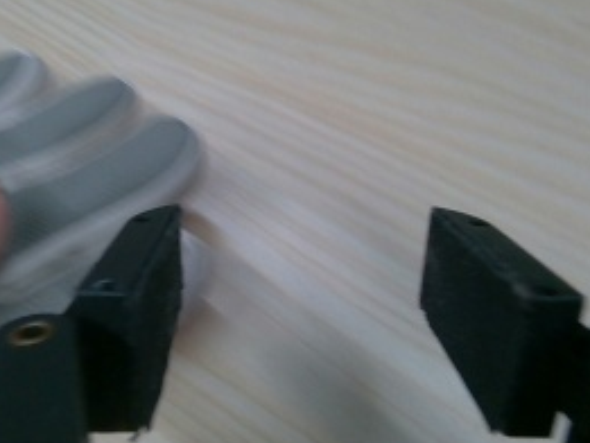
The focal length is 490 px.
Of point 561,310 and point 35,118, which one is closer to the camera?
point 561,310

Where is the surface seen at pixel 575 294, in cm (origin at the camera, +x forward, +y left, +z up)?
(7.1, -3.9, -1.0)

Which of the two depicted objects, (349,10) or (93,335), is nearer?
(93,335)

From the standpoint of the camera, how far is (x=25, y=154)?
13.7 cm

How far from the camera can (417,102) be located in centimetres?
18.7

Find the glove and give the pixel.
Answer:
[84, 202]

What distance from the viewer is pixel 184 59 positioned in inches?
7.61

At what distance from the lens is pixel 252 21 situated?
8.10 inches

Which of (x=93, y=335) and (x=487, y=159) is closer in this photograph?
(x=93, y=335)

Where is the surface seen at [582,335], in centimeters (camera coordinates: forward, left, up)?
(7.2, -4.0, -1.6)

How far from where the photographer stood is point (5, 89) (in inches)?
5.87

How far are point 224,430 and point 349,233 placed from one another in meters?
0.069

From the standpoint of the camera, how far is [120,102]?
0.479 feet

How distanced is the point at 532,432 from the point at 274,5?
0.619ft

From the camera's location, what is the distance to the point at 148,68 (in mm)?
190

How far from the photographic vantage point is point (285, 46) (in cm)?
19.9

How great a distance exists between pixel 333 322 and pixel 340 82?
9.5 centimetres

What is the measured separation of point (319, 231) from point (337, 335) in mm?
34
